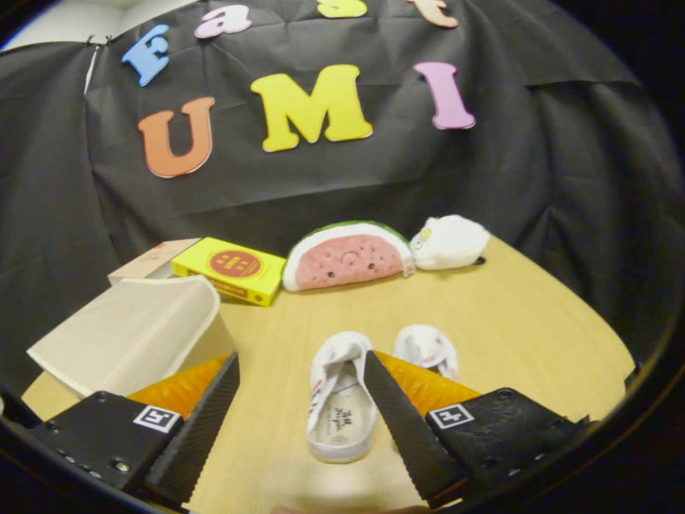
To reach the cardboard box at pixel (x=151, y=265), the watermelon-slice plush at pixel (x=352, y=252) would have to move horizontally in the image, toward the left.
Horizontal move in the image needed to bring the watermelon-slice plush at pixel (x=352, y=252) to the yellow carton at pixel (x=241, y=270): left.
